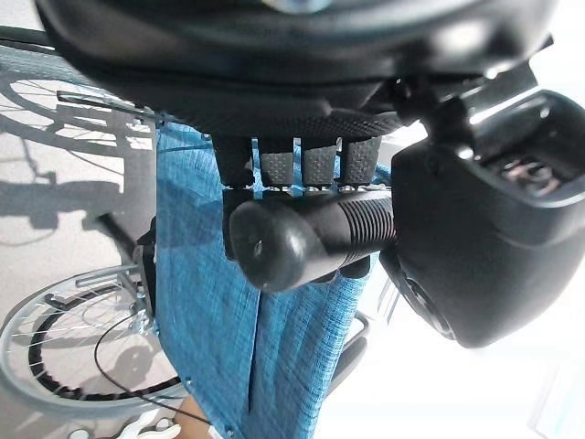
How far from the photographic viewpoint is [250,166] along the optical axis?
0.421 ft

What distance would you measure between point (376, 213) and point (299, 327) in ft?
0.604

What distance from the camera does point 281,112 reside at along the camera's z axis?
0.213 ft

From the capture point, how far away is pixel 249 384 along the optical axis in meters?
0.353

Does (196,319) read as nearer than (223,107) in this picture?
No

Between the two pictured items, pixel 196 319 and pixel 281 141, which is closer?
pixel 281 141

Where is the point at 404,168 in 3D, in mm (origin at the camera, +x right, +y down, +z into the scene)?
(25, -16, 71)

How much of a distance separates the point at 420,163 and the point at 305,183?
0.077 m

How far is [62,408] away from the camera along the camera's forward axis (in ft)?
1.600

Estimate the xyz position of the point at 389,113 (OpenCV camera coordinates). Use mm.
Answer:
(20, -28, 67)

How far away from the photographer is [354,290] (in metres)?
0.220

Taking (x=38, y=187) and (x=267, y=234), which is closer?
(x=267, y=234)

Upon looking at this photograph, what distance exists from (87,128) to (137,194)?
0.198 m

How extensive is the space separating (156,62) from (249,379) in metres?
0.374

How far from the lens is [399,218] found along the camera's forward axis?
8.2 centimetres

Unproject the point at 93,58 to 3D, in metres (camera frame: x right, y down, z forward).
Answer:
(-0.039, -0.031, 0.050)

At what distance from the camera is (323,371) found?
25.5 centimetres

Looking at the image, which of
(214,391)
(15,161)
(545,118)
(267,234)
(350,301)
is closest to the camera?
(545,118)

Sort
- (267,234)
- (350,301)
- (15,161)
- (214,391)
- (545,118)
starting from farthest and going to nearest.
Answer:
1. (15,161)
2. (214,391)
3. (350,301)
4. (267,234)
5. (545,118)

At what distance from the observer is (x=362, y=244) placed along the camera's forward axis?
115mm

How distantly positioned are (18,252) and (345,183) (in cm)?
89.4

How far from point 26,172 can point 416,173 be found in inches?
34.84

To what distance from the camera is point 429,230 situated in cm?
7.1
